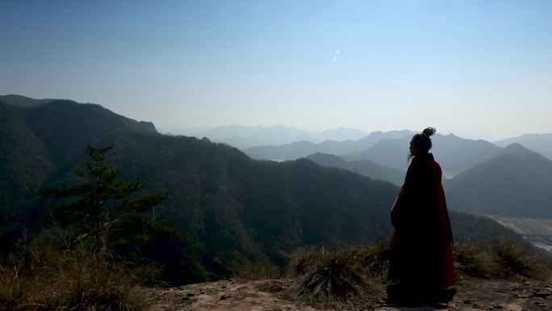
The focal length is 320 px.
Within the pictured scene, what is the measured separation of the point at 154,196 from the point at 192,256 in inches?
1723

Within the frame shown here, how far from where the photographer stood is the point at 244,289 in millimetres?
3744

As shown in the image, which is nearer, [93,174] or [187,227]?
[93,174]

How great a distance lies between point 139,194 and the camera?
2586 inches

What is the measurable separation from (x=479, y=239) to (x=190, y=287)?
5.19 meters

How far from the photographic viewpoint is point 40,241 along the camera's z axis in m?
3.60

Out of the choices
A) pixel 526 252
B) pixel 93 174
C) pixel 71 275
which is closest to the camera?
pixel 71 275

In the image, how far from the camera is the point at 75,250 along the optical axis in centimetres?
296

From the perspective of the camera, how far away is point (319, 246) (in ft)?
15.9

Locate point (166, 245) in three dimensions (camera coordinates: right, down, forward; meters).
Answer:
(-20.73, 16.98, 60.44)

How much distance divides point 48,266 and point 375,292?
3.34 m

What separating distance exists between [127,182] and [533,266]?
17967 millimetres

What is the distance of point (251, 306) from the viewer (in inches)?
124

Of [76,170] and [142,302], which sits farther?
[76,170]

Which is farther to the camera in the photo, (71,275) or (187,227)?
(187,227)

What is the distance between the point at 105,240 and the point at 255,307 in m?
1.53

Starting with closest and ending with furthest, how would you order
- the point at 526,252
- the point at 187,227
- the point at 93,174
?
the point at 526,252 → the point at 93,174 → the point at 187,227

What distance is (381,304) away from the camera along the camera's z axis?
3291 millimetres

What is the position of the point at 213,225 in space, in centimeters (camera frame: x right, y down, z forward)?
(-1547, 1737, 7888)

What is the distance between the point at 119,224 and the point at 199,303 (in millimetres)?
14435

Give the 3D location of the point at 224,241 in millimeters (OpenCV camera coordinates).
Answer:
(-11804, 19705, 73438)

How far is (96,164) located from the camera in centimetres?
1656

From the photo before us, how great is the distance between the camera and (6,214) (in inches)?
2955
